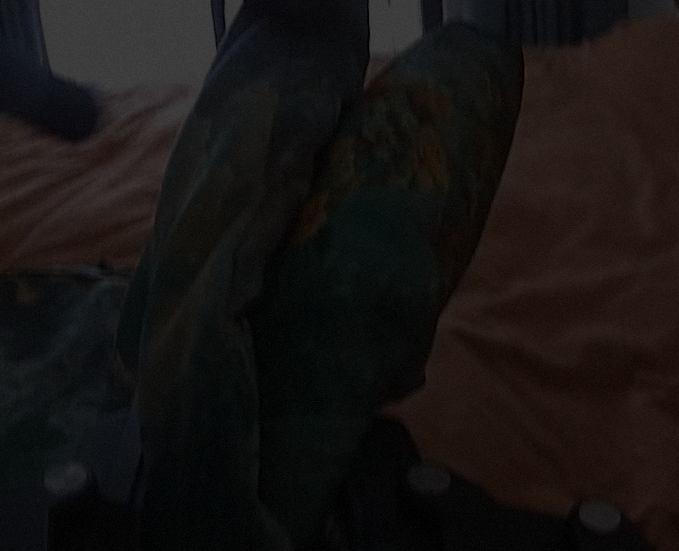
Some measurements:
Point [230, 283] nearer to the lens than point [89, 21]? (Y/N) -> Y.
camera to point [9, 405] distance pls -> Around 275 mm.
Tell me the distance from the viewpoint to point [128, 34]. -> Around 2609 mm.
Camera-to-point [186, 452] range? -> Around 88 mm.
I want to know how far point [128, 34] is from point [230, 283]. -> Around 2982 mm.
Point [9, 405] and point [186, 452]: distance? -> Around 247 mm.
